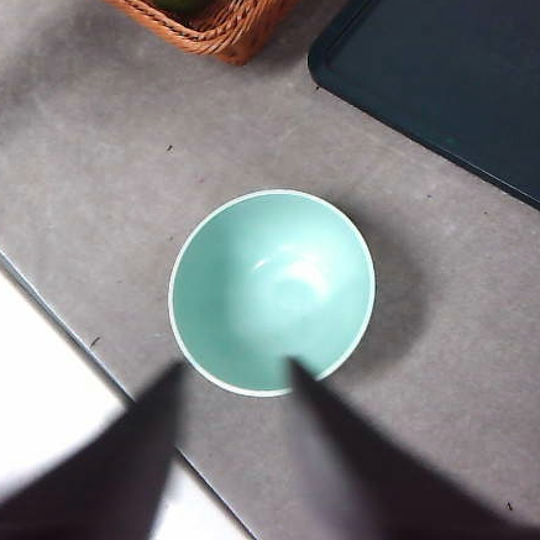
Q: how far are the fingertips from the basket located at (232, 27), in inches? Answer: 12.2 inches
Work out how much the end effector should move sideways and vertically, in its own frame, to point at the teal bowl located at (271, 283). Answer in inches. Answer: Right 1.0 inches and down 3.4 inches
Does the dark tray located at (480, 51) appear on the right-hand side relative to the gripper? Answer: Yes
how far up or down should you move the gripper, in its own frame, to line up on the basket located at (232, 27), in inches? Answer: Up 2.8 inches
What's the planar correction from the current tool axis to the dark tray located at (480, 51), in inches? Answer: Right 6.5 inches and up 2.2 inches
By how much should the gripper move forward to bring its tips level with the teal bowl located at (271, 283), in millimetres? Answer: 227 millimetres
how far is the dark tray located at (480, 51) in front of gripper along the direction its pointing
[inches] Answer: 11.5 inches
